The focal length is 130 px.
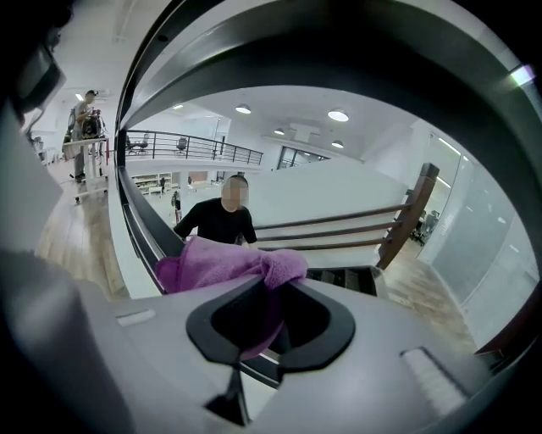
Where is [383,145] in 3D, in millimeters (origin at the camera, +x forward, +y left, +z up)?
(2610, -3033, 1901)

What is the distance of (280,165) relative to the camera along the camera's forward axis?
7.857 meters

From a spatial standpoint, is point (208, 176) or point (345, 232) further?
point (208, 176)

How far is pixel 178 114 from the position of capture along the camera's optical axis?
17.530ft

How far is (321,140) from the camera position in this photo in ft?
18.673

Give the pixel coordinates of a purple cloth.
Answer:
(227, 264)

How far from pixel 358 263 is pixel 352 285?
1.123 ft

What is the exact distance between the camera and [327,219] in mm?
1392

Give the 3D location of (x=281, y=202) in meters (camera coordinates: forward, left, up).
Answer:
(1.668, -0.105, 0.157)

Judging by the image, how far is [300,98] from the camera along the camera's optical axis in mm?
3679

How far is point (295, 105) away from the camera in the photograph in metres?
4.242

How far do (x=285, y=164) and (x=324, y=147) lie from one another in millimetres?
2659

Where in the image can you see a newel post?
(409, 216)

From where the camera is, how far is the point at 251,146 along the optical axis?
6.877m

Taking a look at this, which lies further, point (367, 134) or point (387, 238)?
point (367, 134)

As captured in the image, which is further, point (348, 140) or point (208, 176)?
point (208, 176)

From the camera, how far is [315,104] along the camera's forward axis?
3.754 meters

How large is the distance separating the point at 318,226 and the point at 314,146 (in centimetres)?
609.7

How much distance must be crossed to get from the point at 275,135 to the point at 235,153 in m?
2.628
